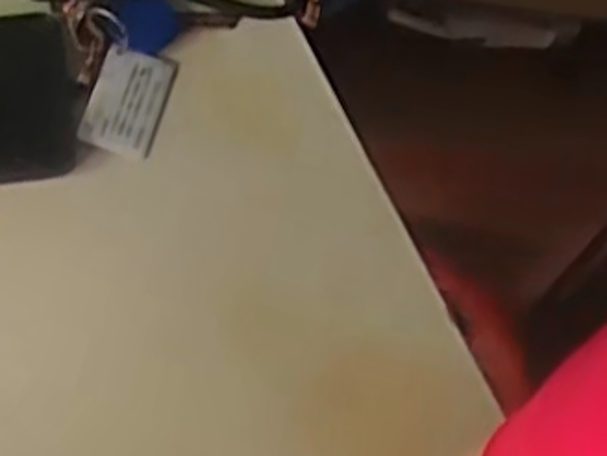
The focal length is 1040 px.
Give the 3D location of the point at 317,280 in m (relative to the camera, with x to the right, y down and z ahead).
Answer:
(0.005, 0.021, 0.420)

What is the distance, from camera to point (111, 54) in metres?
0.44

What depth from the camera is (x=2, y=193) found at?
0.40 meters

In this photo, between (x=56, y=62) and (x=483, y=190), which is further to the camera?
(x=483, y=190)

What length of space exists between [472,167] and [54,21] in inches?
23.00

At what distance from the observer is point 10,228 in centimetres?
39.3

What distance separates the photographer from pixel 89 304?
1.289 feet

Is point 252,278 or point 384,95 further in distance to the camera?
point 384,95

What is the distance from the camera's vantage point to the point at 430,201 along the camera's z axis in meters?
1.00

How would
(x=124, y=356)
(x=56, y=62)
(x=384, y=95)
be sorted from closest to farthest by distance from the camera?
(x=124, y=356) < (x=56, y=62) < (x=384, y=95)

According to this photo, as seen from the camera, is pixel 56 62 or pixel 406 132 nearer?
pixel 56 62

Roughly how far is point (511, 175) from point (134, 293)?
62.6cm

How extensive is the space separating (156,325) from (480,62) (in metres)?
0.64

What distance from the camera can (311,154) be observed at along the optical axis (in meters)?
0.45

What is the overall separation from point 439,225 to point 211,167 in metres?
0.61

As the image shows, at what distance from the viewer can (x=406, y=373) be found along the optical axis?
1.322 ft

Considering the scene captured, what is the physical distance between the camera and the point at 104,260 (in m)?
0.40

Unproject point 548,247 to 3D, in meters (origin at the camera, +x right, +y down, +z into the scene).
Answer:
(0.230, 0.017, 1.039)

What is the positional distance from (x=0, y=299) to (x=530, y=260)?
741 mm

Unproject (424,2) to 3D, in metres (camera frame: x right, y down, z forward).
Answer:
(0.100, -0.189, 0.885)

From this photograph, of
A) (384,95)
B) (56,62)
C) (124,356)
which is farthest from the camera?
(384,95)

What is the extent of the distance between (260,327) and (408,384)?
58 millimetres

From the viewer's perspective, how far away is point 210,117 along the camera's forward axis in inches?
17.51
